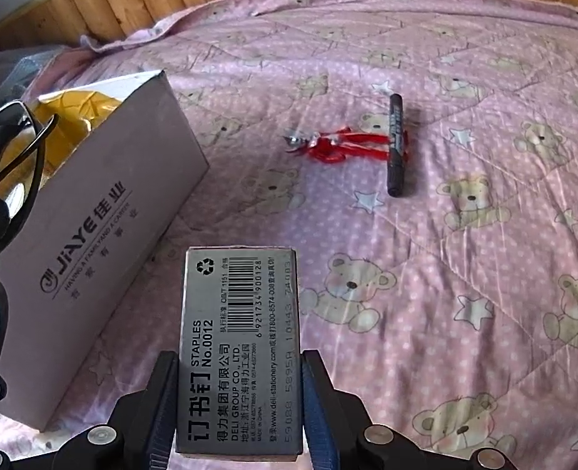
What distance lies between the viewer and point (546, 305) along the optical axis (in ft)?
0.733

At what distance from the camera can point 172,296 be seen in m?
0.291

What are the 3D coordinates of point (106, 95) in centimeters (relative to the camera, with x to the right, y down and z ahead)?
(-18.4, -15.0, 35.1)

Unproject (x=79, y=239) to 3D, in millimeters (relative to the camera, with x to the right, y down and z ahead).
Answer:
(-154, 1, 254)

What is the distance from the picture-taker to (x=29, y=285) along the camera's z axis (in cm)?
21.8

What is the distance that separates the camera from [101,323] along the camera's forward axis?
28.4 centimetres

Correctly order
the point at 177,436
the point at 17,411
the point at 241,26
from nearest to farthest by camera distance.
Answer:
1. the point at 177,436
2. the point at 17,411
3. the point at 241,26

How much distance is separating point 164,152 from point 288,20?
0.439 m

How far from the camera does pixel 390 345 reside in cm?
23.5

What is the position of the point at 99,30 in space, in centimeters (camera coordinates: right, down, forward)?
(-43.2, -50.5, 75.2)

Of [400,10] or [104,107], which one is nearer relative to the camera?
[104,107]

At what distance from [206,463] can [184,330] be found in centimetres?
14.3

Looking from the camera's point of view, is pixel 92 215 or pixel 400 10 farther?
pixel 400 10

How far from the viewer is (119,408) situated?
0.270 ft

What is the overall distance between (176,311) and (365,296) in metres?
0.142

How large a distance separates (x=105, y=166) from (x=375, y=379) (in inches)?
9.60

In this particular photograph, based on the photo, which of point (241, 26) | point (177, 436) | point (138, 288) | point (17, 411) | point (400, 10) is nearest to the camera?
point (177, 436)

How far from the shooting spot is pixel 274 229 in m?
0.319

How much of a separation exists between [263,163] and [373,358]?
0.730 ft

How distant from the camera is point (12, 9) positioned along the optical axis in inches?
27.74

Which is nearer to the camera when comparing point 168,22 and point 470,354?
point 470,354

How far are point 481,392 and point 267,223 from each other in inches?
8.35

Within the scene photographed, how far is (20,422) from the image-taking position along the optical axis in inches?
8.33
